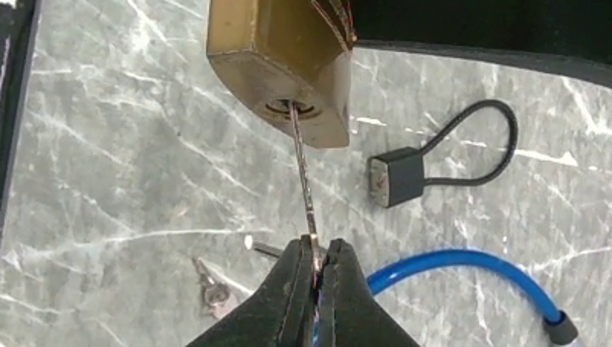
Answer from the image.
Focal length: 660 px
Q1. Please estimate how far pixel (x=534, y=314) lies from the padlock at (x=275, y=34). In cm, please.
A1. 51.0

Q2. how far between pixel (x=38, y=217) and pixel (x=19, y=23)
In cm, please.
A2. 9.4

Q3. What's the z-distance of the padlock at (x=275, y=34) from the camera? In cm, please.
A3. 11.5

